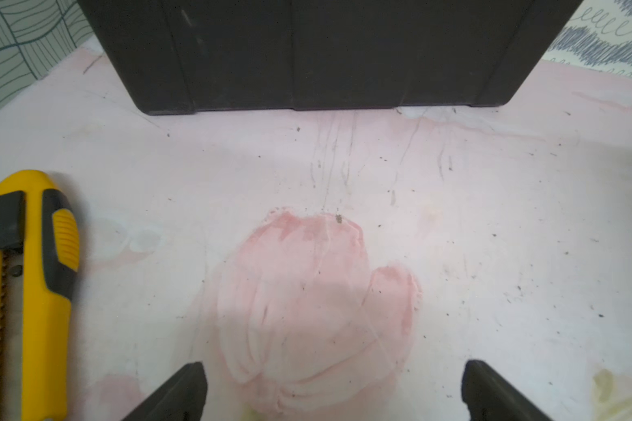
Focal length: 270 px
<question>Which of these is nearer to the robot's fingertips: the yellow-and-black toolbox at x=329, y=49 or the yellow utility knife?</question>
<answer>The yellow utility knife</answer>
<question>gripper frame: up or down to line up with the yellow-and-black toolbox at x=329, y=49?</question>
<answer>Up</answer>
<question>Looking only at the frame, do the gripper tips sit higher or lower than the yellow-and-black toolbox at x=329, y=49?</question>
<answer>Lower</answer>
